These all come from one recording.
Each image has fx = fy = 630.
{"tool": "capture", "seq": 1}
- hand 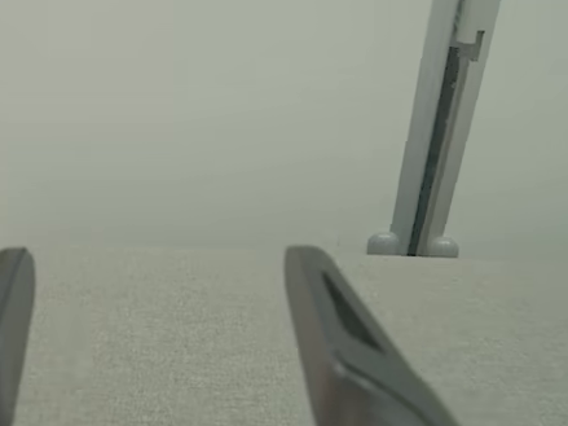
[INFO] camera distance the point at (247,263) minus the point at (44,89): -9.9 inches
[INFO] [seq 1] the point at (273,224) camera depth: 33.9 inches
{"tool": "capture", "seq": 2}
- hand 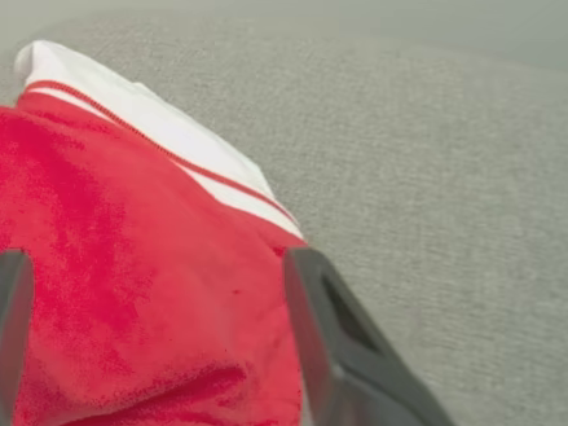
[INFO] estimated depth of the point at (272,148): 10.3 inches
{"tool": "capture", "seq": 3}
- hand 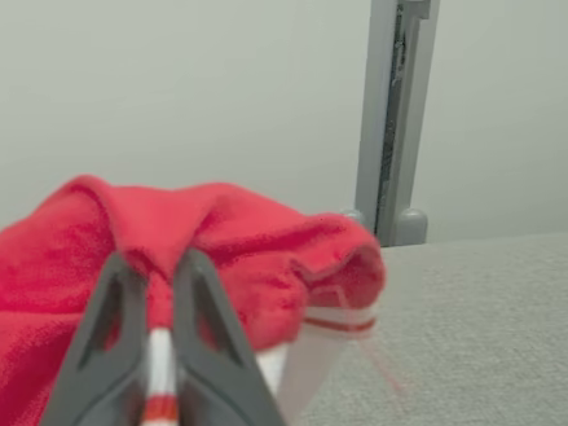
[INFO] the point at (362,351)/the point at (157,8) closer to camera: The point at (362,351)
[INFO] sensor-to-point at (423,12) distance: 28.5 inches
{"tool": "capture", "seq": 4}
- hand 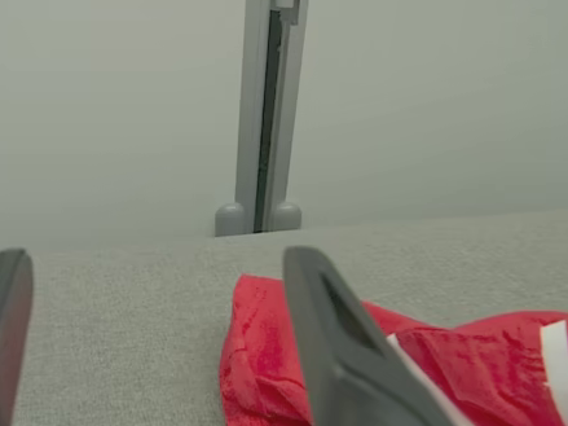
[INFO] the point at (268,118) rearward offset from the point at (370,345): 28.9 inches
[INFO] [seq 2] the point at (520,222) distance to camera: 9.6 inches
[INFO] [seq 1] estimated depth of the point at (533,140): 32.9 inches
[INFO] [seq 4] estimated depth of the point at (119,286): 16.5 inches
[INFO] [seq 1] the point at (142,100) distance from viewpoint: 30.4 inches
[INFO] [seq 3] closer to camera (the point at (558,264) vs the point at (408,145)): The point at (558,264)
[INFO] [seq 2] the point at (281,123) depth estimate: 10.9 inches
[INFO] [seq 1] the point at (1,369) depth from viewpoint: 3.0 inches
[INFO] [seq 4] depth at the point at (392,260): 18.9 inches
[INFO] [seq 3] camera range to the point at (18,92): 25.8 inches
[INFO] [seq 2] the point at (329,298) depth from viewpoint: 3.8 inches
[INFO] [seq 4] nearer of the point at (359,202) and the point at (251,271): The point at (251,271)
